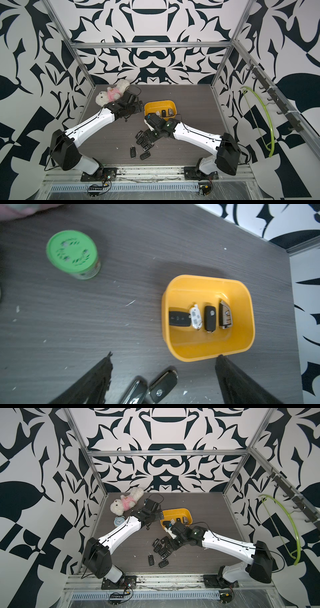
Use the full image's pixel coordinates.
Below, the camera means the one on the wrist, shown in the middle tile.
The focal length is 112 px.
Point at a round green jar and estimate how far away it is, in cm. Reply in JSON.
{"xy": [72, 254], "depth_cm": 18.6}
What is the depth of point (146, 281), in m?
0.276
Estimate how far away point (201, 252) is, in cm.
34.9
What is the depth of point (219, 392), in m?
0.302
